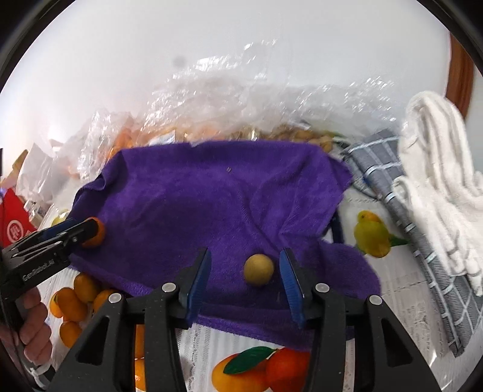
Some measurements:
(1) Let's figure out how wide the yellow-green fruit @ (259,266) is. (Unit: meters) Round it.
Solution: 0.02 m wide.
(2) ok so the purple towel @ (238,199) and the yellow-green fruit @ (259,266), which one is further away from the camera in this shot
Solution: My answer is the purple towel.
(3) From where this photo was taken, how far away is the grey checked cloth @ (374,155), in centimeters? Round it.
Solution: 20 cm.
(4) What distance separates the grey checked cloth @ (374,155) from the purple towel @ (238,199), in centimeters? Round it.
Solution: Around 19 cm, point to point.
